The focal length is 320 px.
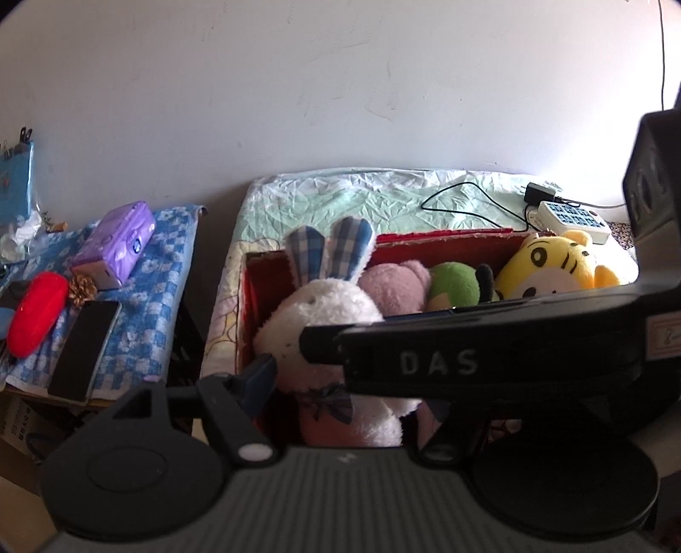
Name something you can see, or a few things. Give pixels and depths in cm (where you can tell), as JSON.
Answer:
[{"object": "yellow tiger plush", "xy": [553, 269], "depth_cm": 22.0}, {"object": "phone", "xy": [86, 348], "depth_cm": 30.4}, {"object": "red case", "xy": [38, 314]}, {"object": "red box", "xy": [250, 298]}, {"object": "power strip", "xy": [570, 219], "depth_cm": 50.8}, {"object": "pink plush", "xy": [396, 284], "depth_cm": 21.9}]

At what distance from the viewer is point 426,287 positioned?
0.235 metres

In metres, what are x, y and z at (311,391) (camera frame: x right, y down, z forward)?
(-0.022, 0.061, 0.169)

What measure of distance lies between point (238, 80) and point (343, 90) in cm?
21.0

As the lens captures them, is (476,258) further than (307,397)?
Yes

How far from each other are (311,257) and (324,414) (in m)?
0.102

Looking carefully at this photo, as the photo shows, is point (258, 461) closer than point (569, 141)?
Yes

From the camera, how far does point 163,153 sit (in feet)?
1.821

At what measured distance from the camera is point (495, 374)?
6.5cm

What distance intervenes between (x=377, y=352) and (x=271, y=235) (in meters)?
0.424

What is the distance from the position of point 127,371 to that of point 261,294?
220 mm

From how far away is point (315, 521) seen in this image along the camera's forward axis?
0.041 metres

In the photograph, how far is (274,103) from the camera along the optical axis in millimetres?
538

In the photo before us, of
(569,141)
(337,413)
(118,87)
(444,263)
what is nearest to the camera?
(337,413)

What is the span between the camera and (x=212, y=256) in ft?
2.458

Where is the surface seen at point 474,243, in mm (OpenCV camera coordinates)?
(109, -35, 262)

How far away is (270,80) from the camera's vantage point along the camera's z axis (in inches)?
19.88

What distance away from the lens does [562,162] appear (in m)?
0.704
